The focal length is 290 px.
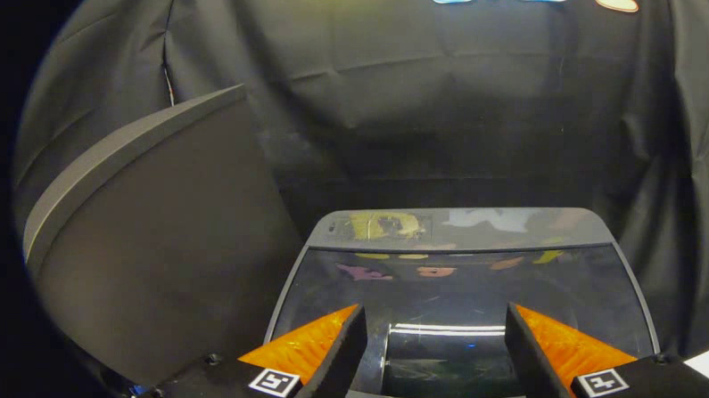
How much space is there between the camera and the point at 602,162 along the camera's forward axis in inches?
26.99

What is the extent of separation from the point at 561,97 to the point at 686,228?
0.606m

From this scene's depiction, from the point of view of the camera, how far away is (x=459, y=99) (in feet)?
2.296

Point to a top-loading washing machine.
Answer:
(460,256)

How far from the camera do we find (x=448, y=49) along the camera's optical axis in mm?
642

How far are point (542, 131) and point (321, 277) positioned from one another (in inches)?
28.77

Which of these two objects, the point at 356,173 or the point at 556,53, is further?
the point at 356,173

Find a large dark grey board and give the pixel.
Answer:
(159, 239)

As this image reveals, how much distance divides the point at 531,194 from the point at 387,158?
18.67 inches

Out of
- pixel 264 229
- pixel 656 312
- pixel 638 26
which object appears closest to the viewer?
pixel 264 229

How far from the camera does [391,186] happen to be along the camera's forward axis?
2.984 feet

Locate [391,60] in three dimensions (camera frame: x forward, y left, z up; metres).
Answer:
(0.705, -0.074, 0.429)

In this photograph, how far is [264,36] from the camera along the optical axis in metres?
0.745

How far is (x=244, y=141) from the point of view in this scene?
30.8 cm

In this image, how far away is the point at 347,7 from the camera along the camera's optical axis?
66.0 cm

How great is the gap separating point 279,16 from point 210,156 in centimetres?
73.8

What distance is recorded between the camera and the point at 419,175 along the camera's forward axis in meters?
0.860

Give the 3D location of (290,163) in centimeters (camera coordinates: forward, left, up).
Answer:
(96.1, 22.0, 13.3)

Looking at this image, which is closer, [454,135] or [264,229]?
[264,229]
